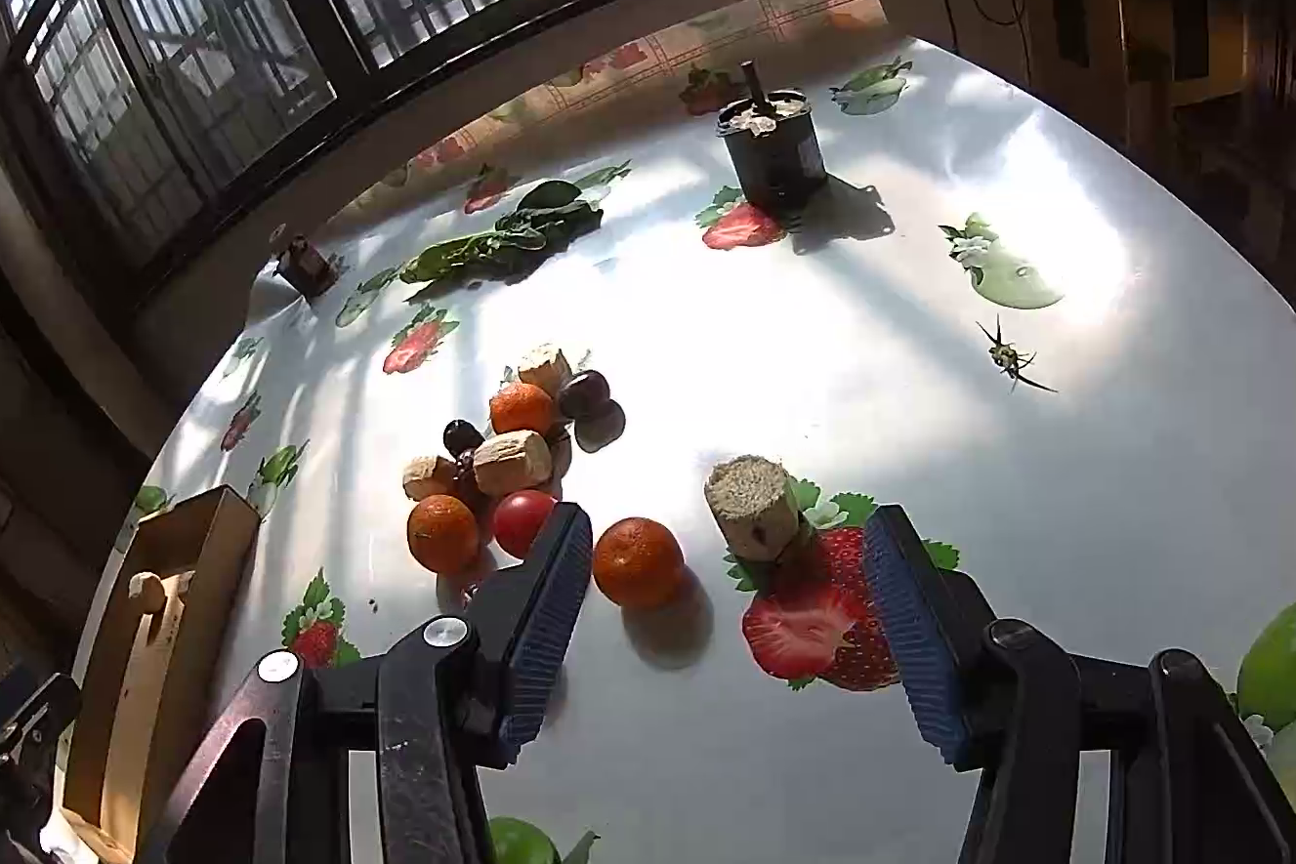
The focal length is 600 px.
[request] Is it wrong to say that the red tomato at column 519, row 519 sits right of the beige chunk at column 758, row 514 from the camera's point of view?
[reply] yes
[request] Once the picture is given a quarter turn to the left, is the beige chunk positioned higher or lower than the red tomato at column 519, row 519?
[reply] higher
